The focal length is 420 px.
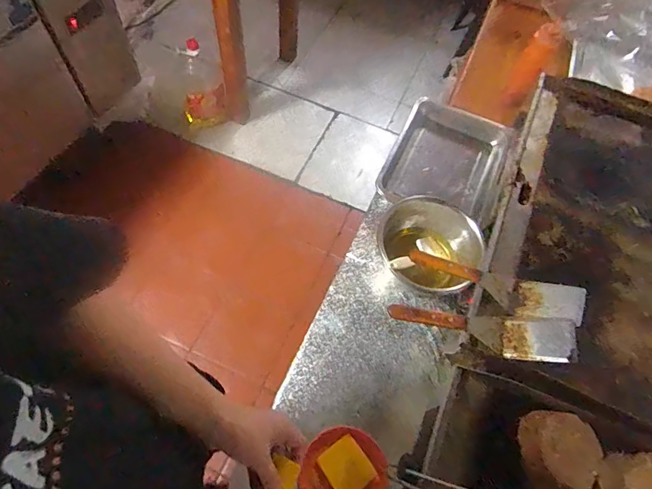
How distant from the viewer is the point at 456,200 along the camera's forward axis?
1.03 metres

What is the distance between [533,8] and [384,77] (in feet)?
3.35

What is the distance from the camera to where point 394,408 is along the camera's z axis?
30.57 inches

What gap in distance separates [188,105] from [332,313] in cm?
151.9

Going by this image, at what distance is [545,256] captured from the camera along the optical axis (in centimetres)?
78.6

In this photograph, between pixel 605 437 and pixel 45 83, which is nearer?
pixel 605 437

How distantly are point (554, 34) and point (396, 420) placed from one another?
38.78 inches

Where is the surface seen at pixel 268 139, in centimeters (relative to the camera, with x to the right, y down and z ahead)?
(-29.4, -53.5, 214.6)

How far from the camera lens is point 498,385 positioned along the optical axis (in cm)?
66.7

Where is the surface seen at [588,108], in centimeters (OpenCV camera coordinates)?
(62.3, -32.2, 100.1)

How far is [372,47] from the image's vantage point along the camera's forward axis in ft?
7.87

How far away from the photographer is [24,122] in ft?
4.97

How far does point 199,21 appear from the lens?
2.29 meters

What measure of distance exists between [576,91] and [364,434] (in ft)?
3.01

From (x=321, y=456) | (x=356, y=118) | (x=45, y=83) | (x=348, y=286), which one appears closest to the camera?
(x=321, y=456)

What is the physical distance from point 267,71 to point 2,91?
1.30 meters

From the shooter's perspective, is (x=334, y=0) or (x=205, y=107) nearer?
(x=205, y=107)

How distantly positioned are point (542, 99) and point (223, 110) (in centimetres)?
144.1

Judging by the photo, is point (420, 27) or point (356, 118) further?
point (420, 27)

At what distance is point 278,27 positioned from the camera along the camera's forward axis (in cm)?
238.9

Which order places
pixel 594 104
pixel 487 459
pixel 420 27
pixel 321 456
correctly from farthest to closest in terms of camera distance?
pixel 420 27, pixel 594 104, pixel 321 456, pixel 487 459

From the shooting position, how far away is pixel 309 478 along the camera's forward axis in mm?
725

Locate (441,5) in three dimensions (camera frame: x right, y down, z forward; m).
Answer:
(0.670, -1.388, 2.449)
